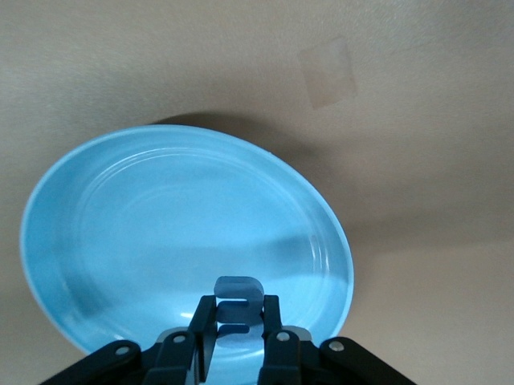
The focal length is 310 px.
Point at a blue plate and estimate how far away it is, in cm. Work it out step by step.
Location: (152, 212)
Opposite edges: (20, 243), (342, 230)
Size in pixels = √((342 − 20)² + (243 − 230)²) = 322 px
Physical size ≈ 18.0 cm
Depth = focal length × physical size / size in pixels = 310 × 18.0 / 322 = 17.3 cm
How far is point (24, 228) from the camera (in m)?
0.172
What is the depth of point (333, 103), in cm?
16.2
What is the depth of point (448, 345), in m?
0.226
